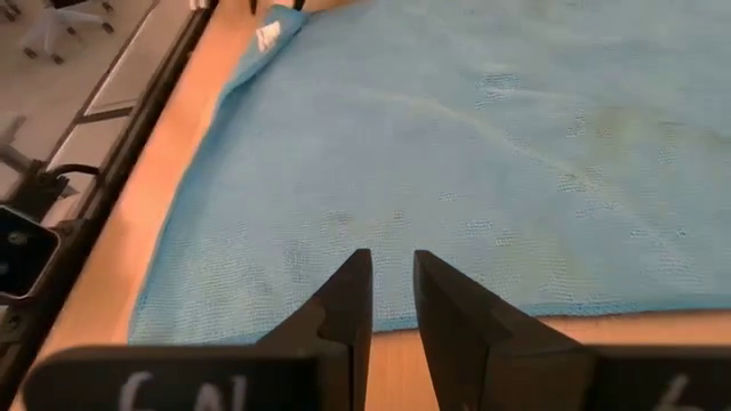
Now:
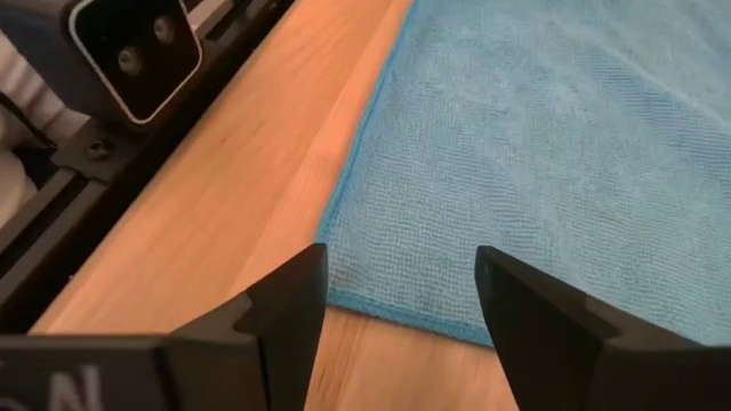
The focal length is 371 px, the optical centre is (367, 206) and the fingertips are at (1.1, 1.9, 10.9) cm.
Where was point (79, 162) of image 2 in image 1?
[1, 336]
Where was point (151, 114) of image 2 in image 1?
[29, 290]
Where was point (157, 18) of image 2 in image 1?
[9, 233]
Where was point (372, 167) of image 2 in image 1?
[173, 256]
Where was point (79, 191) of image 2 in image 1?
[5, 353]
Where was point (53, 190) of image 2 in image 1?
out of view
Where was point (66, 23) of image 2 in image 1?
out of view
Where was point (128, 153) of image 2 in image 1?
[28, 318]
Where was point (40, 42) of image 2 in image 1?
out of view
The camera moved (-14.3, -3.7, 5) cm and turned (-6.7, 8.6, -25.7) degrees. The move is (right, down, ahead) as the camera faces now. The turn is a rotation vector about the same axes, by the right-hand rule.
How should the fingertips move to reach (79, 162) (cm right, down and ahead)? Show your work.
In image 1: (1, 336)
Lens distortion: small
Corrected for the turn = (1, 336) rotated by (6.7, -8.6, 25.7) degrees = (-140, 97)
Parallax in x = -140 − 79 = -219 px
Pixels from centre = -140 − 367 = -507 px
Depth = (focal length × move right − pixels from centre × move ahead) ÷ parallax = (371 × (-14.3) − (-507) × 5) ÷ (-219) = (-5305.3 − (-2535)) ÷ (-219) = -2770.3 ÷ (-219) = 12.6 cm
Right of the camera = (x − centre x) × depth ÷ focal length = (79 − 367) × 12.6 ÷ 371 = -9.8 cm
Down from the camera = (y − centre y) × depth ÷ focal length = (162 − 206) × 12.6 ÷ 371 = -1.5 cm
Offset = (right, down, depth) − fingertips = (-9.8, -1.5, 12.6) − (1.1, 1.9, 10.9) = (-10.9, -3.4, 1.7) cm
If I closed now, would that point be between the fingertips? no
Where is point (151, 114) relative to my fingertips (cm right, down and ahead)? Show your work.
In image 1: (29, 290)
Lens distortion: small
Corrected for the turn = (29, 290) rotated by (6.7, -8.6, 25.7) degrees = (-85, 62)
Parallax in x = -85 − 151 = -236 px
Pixels from centre = -85 − 367 = -452 px
Depth = (focal length × move right − pixels from centre × move ahead) ÷ parallax = (371 × (-14.3) − (-452) × 5) ÷ (-236) = (-5305.3 − (-2260)) ÷ (-236) = -3045.3 ÷ (-236) = 12.9 cm
Right of the camera = (x − centre x) × depth ÷ focal length = (151 − 367) × 12.9 ÷ 371 = -7.5 cm
Down from the camera = (y − centre y) × depth ÷ focal length = (114 − 206) × 12.9 ÷ 371 = -3.2 cm
Offset = (right, down, depth) − fingertips = (-7.5, -3.2, 12.9) − (1.1, 1.9, 10.9) = (-8.6, -5.1, 2.0) cm
If I closed now, would that point be between the fingertips? no
